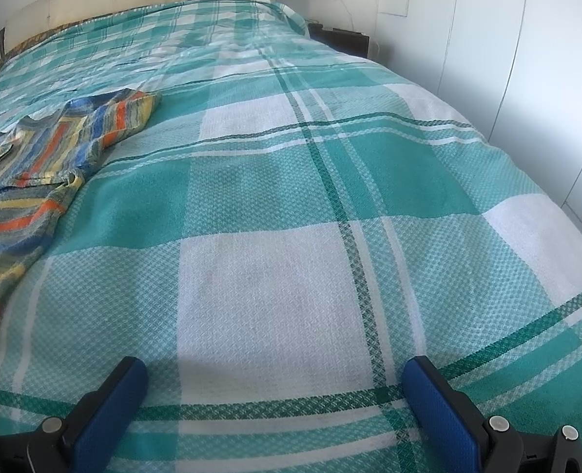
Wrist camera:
<question>Distance between point (100, 172) and point (150, 401) please
(A) 27.5 cm
(B) 16.4 cm</question>
<answer>B</answer>
<question>What's the camera's distance to point (324, 29)?
(A) 262.2 cm
(B) 128.8 cm
(C) 1086.6 cm
(D) 533.7 cm</question>
<answer>B</answer>
<question>How far away does point (378, 163) sit from the point where this was shot?
(A) 10.0 cm
(B) 16.4 cm
(C) 27.0 cm
(D) 6.1 cm</question>
<answer>B</answer>
<question>Distance of point (378, 163) relative to point (165, 274)?
(A) 6.1 cm
(B) 2.9 cm
(C) 12.7 cm
(D) 1.4 cm</question>
<answer>C</answer>
<question>Pick the farther one: point (436, 174) or point (165, 274).
(A) point (165, 274)
(B) point (436, 174)</question>
<answer>B</answer>
<question>what depth is point (137, 190) at
(A) 9.5 cm
(B) 15.2 cm
(C) 24.4 cm
(D) 39.2 cm</question>
<answer>B</answer>
